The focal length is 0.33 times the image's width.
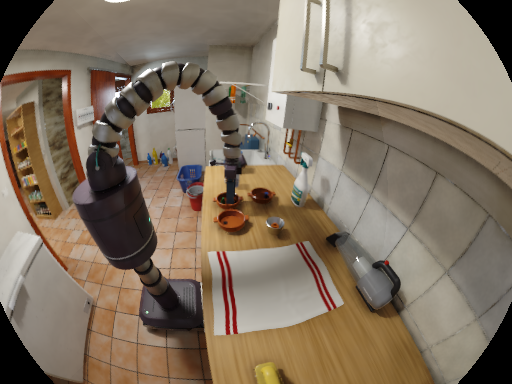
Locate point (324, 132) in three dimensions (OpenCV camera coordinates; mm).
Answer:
(362, -314, 798)

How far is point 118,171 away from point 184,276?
126.4cm

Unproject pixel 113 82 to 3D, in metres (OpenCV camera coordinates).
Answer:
(-2.480, -1.906, 1.705)

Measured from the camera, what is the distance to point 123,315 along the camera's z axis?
0.82m

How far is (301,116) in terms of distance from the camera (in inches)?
31.10

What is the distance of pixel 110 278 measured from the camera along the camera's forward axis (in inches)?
41.96

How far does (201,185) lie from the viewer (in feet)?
7.60

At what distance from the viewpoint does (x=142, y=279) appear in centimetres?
67.8

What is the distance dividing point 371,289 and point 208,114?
2968 mm

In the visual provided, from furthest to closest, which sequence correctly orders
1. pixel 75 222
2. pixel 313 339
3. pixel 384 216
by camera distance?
pixel 75 222 > pixel 384 216 > pixel 313 339

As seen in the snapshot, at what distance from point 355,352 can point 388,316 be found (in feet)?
0.62

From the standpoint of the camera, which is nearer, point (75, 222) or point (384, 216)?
point (384, 216)

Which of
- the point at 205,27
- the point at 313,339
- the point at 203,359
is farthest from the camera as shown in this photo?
the point at 205,27

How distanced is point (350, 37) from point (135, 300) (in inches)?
75.50

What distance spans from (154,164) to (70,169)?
2.02 meters

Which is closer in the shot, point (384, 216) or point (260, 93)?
point (384, 216)

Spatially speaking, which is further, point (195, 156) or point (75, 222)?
point (195, 156)

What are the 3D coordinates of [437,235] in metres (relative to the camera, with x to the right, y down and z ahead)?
(0.513, 0.123, 0.260)

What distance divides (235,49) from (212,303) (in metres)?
3.14

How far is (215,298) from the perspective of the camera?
0.42 meters

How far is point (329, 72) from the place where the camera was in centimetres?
25.7

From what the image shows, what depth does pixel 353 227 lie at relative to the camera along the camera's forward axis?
63.4 centimetres

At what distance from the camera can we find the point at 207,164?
3.05 m
